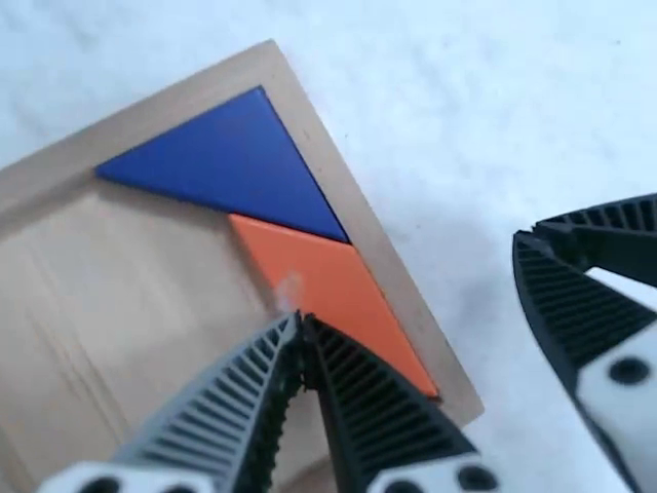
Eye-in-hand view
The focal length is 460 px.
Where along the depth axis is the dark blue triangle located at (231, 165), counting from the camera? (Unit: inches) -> It's about 4.8 in away.
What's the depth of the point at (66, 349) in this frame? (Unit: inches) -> Looks like 4.8 in.
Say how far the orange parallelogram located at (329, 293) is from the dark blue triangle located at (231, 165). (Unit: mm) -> I'd say 43 mm.
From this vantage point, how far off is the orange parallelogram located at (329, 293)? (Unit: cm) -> Somewhere near 12.5 cm.
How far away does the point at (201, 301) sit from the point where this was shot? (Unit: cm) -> 12.8 cm from the camera.
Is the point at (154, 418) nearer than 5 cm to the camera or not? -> no
